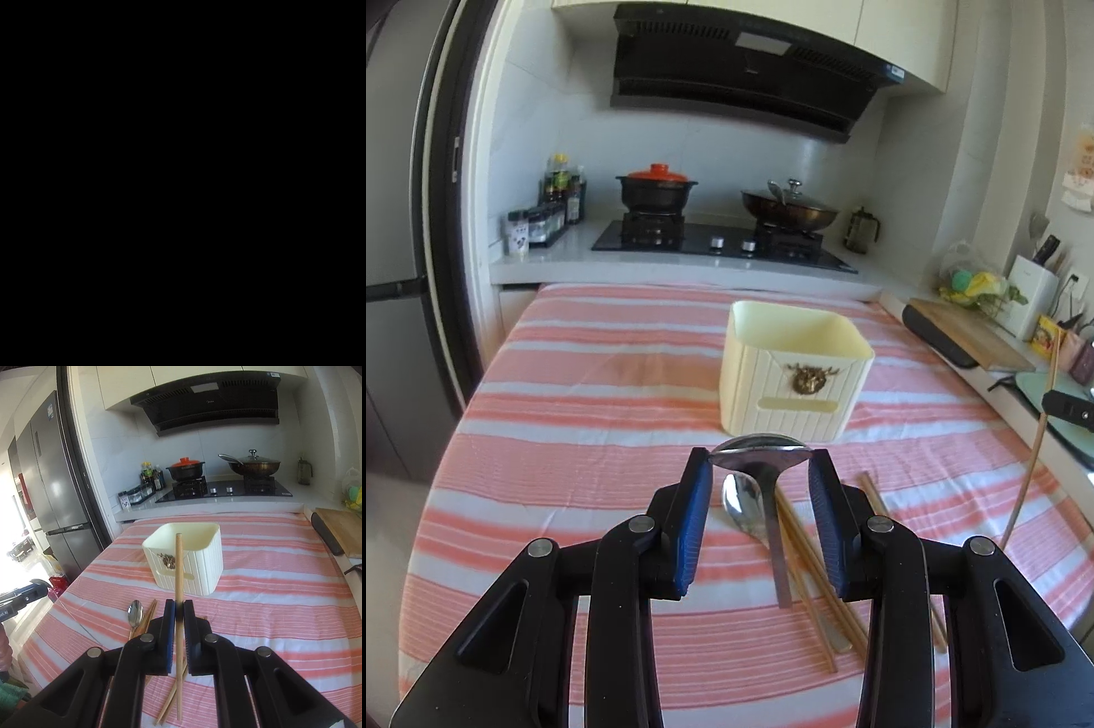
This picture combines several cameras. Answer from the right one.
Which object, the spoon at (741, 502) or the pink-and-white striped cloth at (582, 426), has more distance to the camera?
The pink-and-white striped cloth.
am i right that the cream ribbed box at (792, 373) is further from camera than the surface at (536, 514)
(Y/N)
Y.
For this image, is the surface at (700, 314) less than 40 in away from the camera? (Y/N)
Y.
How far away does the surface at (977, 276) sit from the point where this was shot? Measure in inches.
32.1 in.
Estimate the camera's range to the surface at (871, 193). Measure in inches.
49.0 in.
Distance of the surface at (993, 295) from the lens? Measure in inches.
31.9 in.
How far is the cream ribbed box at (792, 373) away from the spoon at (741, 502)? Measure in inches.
5.6 in.
